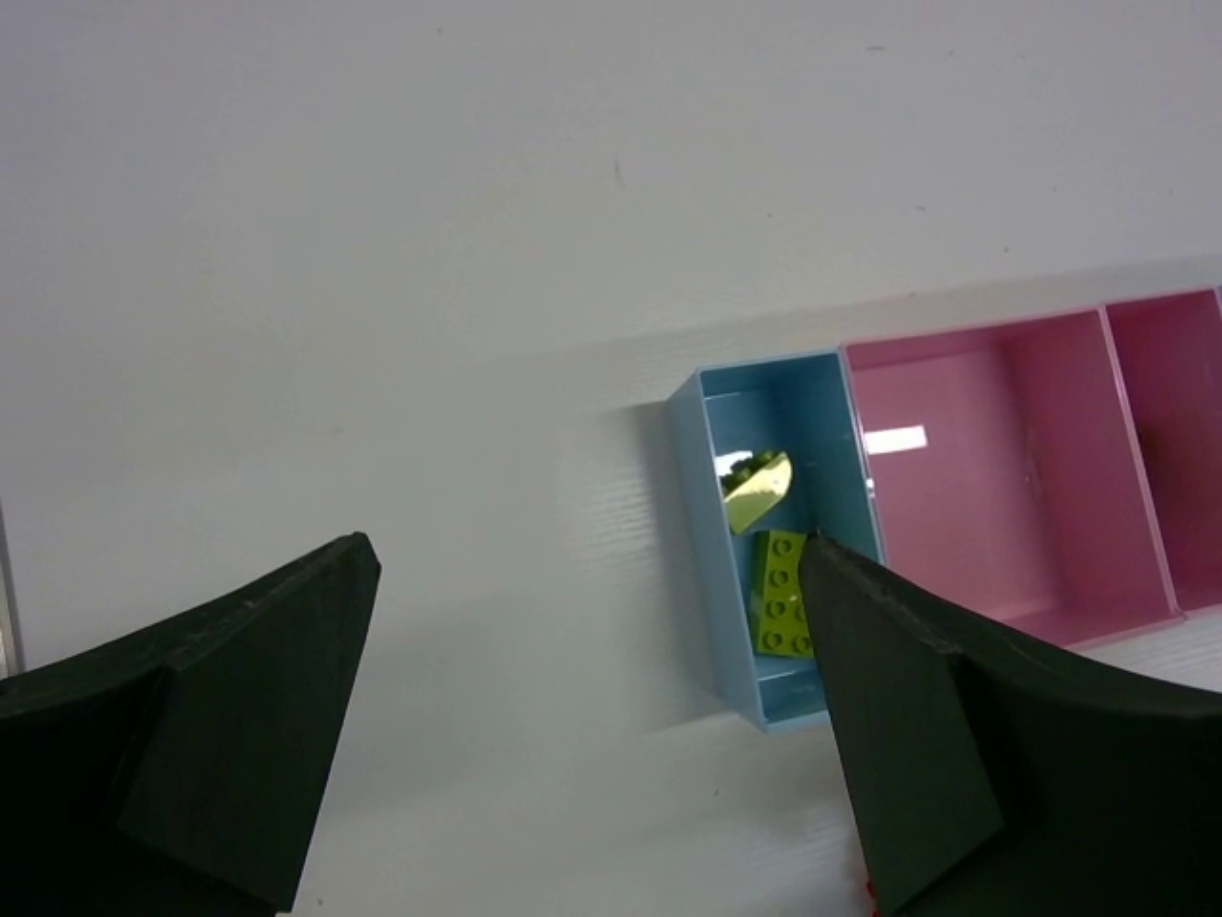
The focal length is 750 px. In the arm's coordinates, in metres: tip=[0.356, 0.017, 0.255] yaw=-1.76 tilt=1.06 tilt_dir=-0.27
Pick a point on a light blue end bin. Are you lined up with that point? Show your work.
Light blue end bin: at (791, 405)
Where the gripper would land, going straight down: (541, 582)
Gap right in the image ≈ 0.136 m
Gap up in the image ≈ 0.094 m
Image right, in the arm's axes = (cos(yaw), sin(yaw)) = (cos(-1.76), sin(-1.76)) = (-0.188, -0.982)
Image up, in the arm's axes = (-sin(yaw), cos(yaw)) = (0.982, -0.188)
Move = gap right × image right + gap up × image up = 0.136 × (-0.188, -0.982) + 0.094 × (0.982, -0.188) = (0.067, -0.151) m
Target = tip + move = (0.356, 0.017) + (0.067, -0.151) = (0.423, -0.134) m
Distance to move = √(0.067² + (-0.151)²) = 0.165 m
Lined up (within 0.02 m)? 0.165 ≥ 0.02, so no
